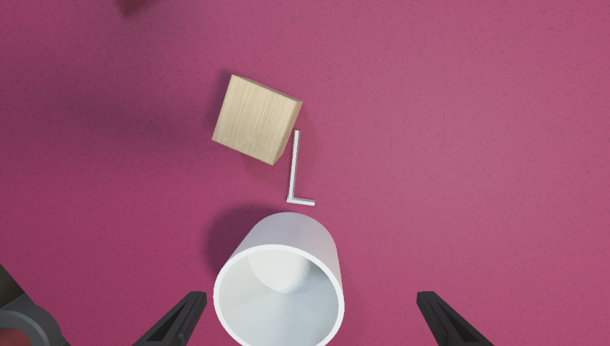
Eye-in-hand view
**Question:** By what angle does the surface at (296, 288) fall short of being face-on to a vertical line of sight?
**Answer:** 0 deg.

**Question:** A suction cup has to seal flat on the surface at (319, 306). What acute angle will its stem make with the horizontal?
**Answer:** 3 deg.

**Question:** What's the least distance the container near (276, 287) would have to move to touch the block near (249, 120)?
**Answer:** 6.1 centimeters.

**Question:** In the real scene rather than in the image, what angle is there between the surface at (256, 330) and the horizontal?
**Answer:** 88 deg.

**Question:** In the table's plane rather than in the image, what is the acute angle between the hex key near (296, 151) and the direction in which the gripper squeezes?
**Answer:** 83 deg.

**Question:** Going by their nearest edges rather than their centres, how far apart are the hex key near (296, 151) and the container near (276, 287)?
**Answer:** 1.1 centimeters.

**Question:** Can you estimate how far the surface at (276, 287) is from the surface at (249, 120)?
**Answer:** 20.2 centimeters.

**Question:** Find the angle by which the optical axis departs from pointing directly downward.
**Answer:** 15 deg.

